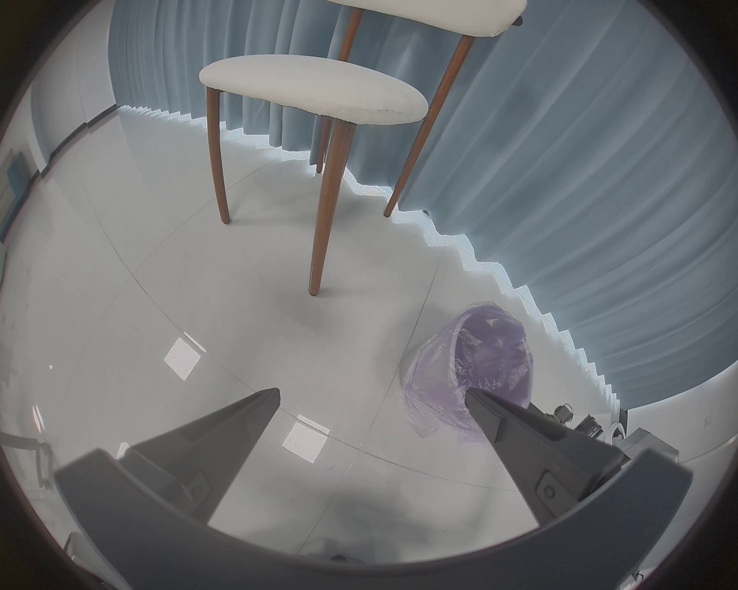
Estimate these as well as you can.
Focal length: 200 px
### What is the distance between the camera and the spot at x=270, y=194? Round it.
About 0.61m.

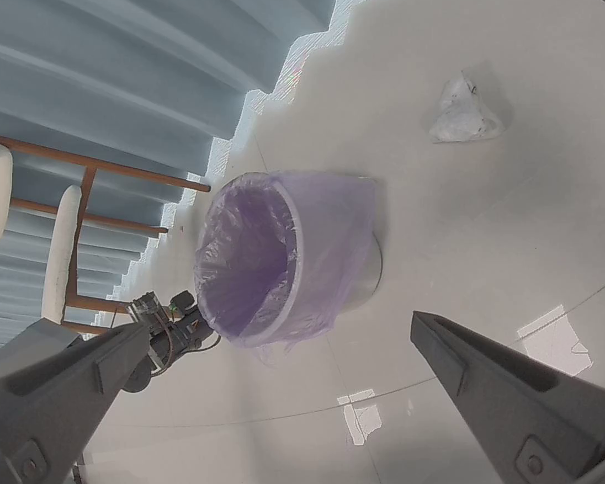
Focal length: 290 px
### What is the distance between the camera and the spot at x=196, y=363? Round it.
About 0.86m.

